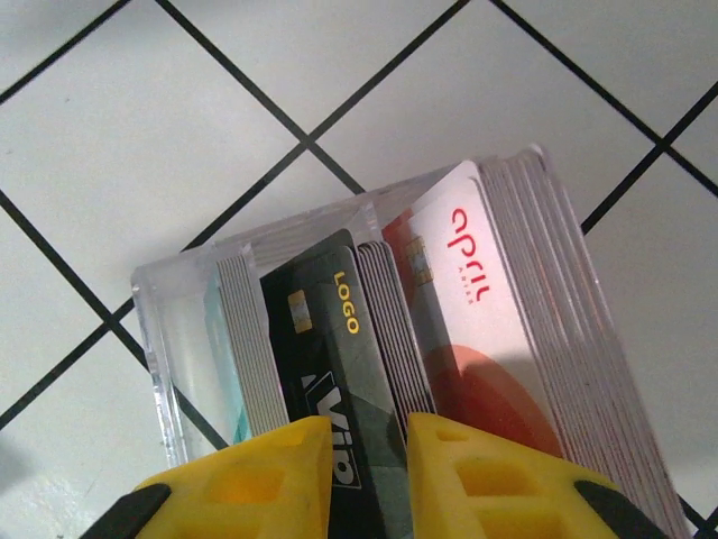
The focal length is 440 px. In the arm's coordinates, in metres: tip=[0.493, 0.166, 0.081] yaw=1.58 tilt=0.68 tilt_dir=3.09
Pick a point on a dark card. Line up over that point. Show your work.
Dark card: pixel (327, 326)
Where the gripper would land: (366, 433)
Gap right in the image ≈ -0.010 m
Gap up in the image ≈ 0.025 m
Image right, in the arm's axes = (cos(yaw), sin(yaw)) = (cos(1.58), sin(1.58)) = (-0.009, 1.000)
Image up, in the arm's axes = (-sin(yaw), cos(yaw)) = (-1.000, -0.009)
Move = gap right * image right + gap up * image up = -0.010 * (-0.009, 1.000) + 0.025 * (-1.000, -0.009) = (-0.025, -0.010) m
Target = tip + move = (0.493, 0.166) + (-0.025, -0.010) = (0.468, 0.156) m
Length of the move = sqrt((-0.025)^2 + (-0.010)^2) = 0.027 m
Already lined up (within 0.02 m)? 0.027 >= 0.02, so no
